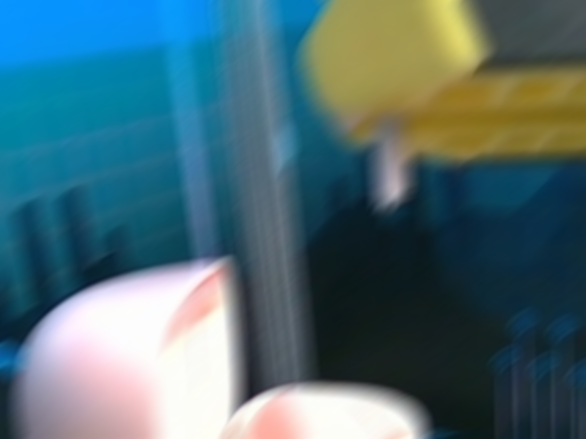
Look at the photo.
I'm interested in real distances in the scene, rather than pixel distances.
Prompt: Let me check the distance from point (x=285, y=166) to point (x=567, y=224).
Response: 295 millimeters

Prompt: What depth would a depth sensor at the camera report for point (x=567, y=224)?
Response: 714 millimeters

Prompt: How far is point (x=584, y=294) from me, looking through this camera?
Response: 720 millimeters

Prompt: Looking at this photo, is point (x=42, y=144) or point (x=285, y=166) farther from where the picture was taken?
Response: point (x=285, y=166)

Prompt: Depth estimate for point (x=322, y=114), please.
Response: 835 millimeters

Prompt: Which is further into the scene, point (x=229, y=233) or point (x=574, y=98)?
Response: point (x=229, y=233)

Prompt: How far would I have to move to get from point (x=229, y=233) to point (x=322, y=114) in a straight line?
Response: 155 millimeters

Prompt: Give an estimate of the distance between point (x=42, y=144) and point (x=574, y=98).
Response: 599 millimeters

